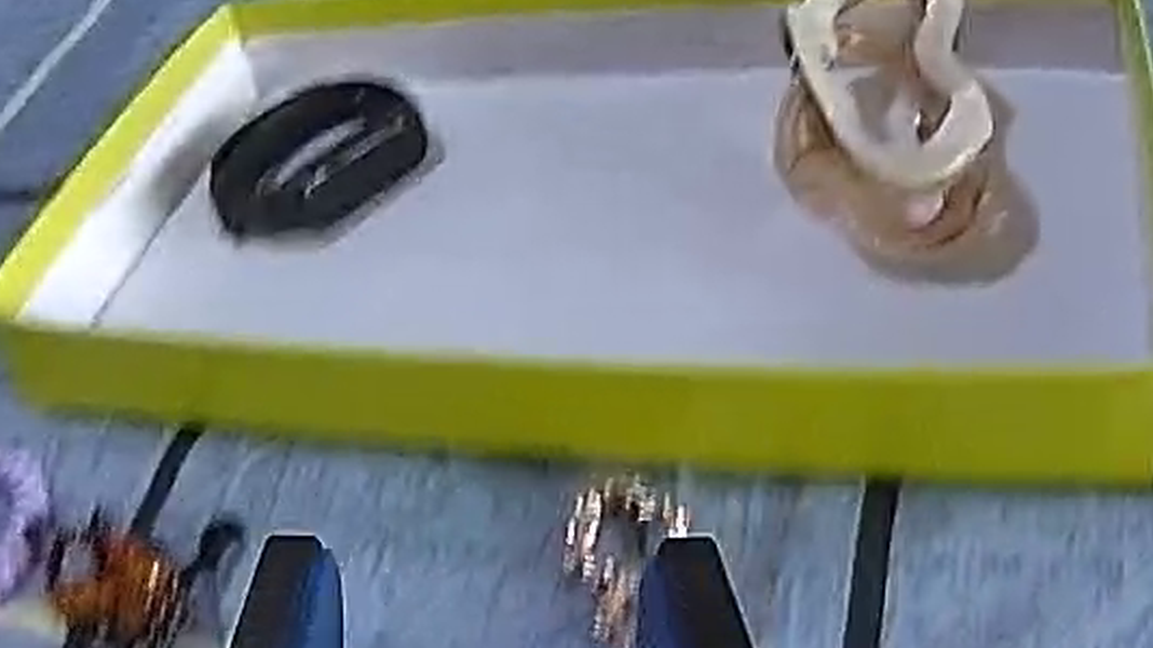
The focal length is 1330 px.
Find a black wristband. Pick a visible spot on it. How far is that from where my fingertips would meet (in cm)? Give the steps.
Where the fingertips would meet: pixel (490, 616), depth: about 12.9 cm
Black wristband: pixel (314, 158), depth: about 36.8 cm
Forward = object depth - fingertip depth = 36.8 - 12.9 = 23.9 cm
Right of the fingertips: about -4.7 cm
Down from the fingertips: about -6.2 cm
Total distance = sqrt(forward^2 + right^2 + down^2) = sqrt(23.9^2 + (-4.7)^2 + (-6.2)^2) = 25.1 cm
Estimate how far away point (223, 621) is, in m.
0.267
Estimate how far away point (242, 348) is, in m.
0.286
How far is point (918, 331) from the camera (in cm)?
28.1
